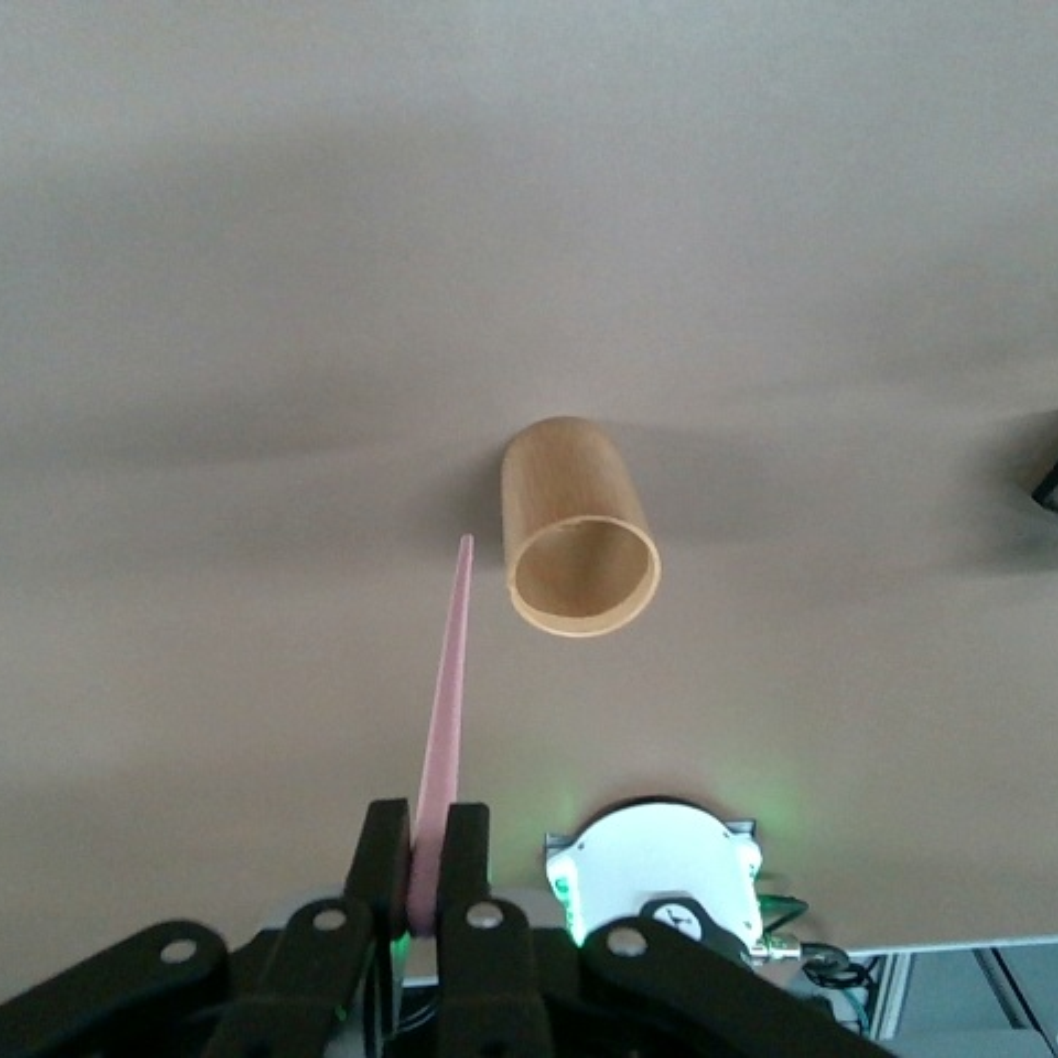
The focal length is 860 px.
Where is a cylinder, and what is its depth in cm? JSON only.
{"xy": [580, 552], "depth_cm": 53.5}
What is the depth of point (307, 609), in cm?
62.7
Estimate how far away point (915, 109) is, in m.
0.450
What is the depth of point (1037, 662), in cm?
65.2
